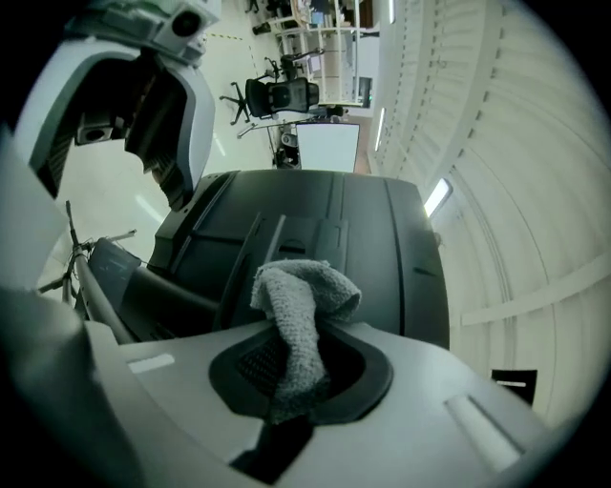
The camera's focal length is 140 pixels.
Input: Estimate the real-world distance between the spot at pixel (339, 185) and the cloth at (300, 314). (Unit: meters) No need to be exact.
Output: 0.33 meters.
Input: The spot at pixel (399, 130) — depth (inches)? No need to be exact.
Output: 96 inches.
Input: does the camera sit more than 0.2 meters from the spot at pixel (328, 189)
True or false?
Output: True.
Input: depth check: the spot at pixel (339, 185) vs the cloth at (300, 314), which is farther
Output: The spot at pixel (339, 185).
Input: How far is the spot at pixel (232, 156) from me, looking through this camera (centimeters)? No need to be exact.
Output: 181 centimeters.
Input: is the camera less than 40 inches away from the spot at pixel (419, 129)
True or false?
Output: False.
